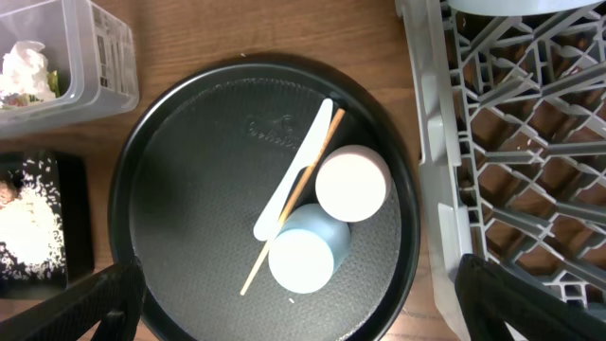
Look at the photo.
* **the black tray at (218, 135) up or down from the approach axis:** Down.
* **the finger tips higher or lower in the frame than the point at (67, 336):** Higher.
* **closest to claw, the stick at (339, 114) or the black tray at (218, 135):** The stick.
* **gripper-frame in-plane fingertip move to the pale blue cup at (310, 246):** Right: 0.3 inches and down: 3.7 inches.
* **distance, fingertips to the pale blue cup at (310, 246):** 6.5 inches.
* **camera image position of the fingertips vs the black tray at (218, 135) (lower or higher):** Lower.
